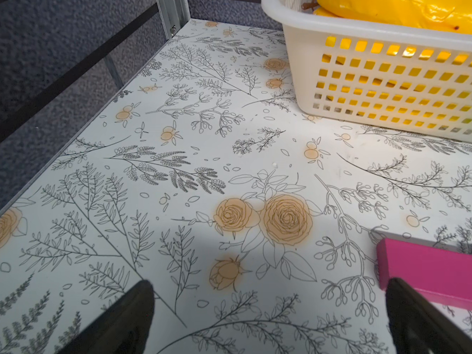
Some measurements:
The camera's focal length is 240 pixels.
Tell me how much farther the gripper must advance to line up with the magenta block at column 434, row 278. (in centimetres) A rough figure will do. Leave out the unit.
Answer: 4
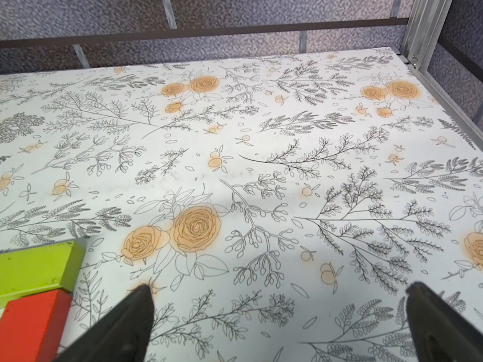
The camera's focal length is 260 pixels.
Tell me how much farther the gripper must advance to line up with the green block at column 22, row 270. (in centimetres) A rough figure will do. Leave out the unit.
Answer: 6
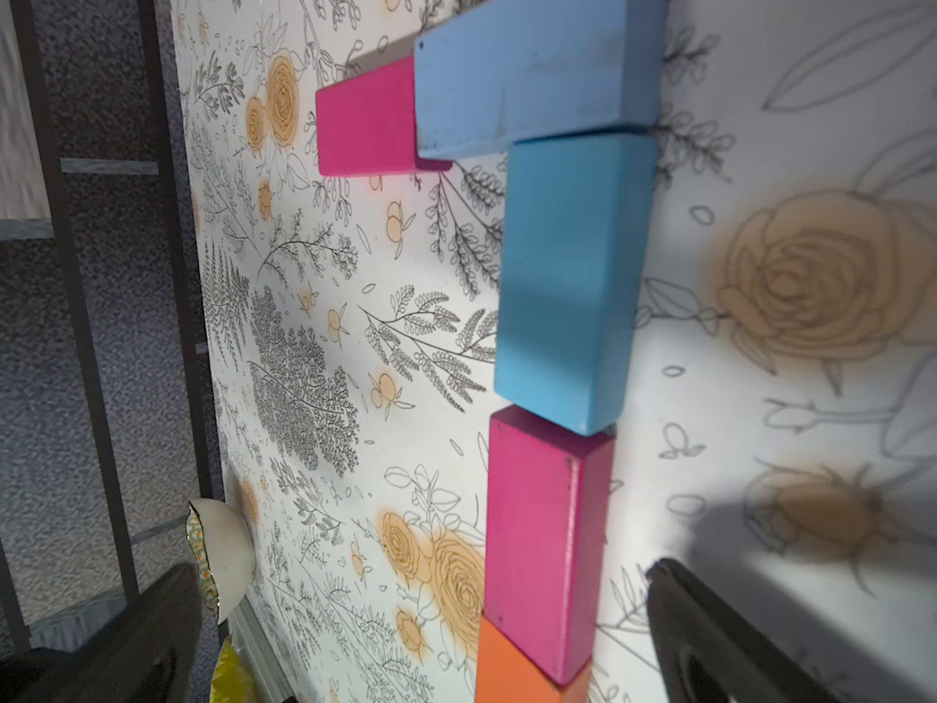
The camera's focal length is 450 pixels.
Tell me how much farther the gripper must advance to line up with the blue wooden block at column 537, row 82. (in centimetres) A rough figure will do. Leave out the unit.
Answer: 4
